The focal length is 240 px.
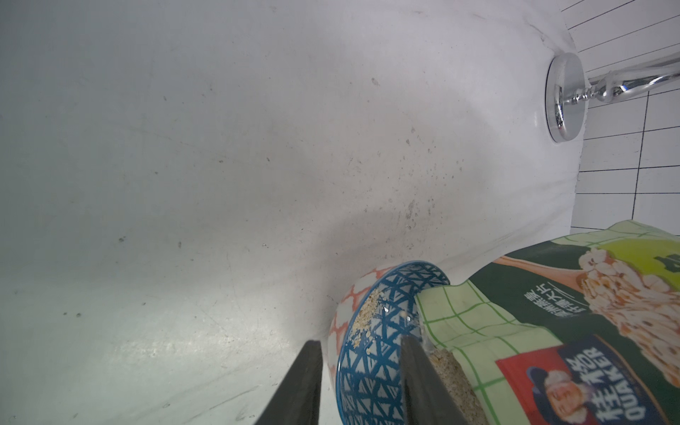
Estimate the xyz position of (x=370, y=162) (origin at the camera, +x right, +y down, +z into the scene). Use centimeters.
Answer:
(1.8, -4.2, 20.8)

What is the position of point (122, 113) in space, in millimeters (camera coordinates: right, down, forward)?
(-112, -46, 117)

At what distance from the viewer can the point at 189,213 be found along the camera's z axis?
0.136m

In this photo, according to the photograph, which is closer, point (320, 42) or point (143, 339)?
point (143, 339)

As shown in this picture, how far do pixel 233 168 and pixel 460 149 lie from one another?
0.814ft

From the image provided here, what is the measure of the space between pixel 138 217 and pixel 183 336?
0.068 metres

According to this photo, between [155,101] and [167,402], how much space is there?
0.513 ft

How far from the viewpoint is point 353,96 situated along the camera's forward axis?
19.3 cm

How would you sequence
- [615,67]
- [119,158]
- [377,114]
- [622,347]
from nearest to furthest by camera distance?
[622,347], [119,158], [377,114], [615,67]

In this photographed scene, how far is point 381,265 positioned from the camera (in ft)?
0.735

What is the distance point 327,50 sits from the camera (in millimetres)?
177

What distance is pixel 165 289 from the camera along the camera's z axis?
132 mm

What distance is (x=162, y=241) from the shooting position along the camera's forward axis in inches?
5.11

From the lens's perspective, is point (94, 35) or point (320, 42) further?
point (320, 42)

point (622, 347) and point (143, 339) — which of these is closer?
point (622, 347)

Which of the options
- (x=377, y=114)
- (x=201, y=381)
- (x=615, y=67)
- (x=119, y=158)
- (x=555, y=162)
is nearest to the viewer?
(x=119, y=158)

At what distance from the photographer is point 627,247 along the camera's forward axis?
0.439 feet

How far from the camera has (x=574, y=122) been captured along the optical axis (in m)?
0.451

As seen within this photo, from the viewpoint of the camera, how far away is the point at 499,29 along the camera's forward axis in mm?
313

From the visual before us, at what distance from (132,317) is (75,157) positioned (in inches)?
3.07

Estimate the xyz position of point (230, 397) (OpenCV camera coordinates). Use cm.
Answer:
(-7.8, 11.3, 15.5)

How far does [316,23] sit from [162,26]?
0.095 m

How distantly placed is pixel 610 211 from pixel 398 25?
649mm
